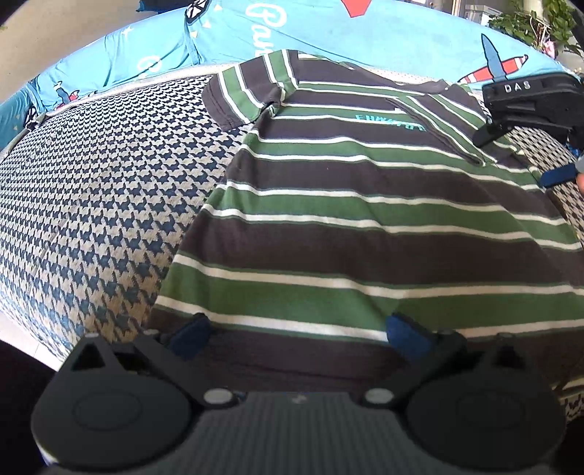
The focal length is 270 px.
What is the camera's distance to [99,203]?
236mm

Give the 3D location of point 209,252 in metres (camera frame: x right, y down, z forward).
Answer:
(-0.062, 0.000, 0.184)

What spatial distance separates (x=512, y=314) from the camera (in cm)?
14.4

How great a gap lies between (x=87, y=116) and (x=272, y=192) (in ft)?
1.815

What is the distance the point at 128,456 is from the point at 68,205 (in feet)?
1.111

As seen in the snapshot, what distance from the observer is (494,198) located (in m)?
0.208

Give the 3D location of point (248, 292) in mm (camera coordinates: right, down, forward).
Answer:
(-31, 25, 167)

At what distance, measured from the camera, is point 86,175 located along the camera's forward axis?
10.95 inches

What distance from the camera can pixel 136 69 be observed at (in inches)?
17.76

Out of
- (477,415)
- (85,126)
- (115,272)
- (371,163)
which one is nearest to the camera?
(477,415)

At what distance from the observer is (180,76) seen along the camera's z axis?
0.439 m

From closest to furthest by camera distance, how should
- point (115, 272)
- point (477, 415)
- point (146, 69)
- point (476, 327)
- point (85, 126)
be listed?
point (477, 415), point (476, 327), point (115, 272), point (85, 126), point (146, 69)

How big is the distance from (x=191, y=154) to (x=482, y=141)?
0.295 metres

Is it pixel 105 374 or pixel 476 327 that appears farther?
pixel 476 327

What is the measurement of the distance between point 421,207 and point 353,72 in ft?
0.965

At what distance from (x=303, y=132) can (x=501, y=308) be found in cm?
25.6

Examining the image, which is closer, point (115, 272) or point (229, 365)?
point (229, 365)

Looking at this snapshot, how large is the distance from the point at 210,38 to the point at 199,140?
32.3cm

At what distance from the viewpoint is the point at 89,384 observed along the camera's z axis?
50mm

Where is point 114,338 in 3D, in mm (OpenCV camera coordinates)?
(-133, 62, 157)

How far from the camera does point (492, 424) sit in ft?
0.129

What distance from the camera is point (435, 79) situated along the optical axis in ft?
1.267

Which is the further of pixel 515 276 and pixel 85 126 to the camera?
pixel 85 126
